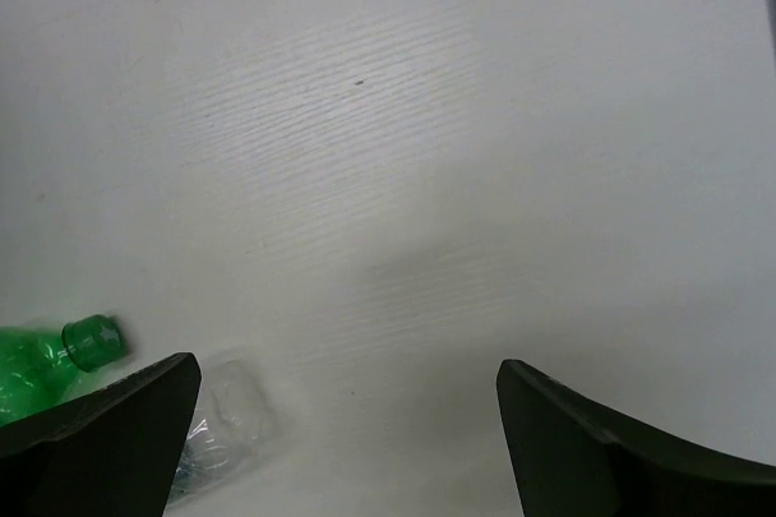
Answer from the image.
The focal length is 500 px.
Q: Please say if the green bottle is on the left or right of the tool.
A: left
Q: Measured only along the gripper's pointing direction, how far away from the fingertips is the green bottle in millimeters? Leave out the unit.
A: 67
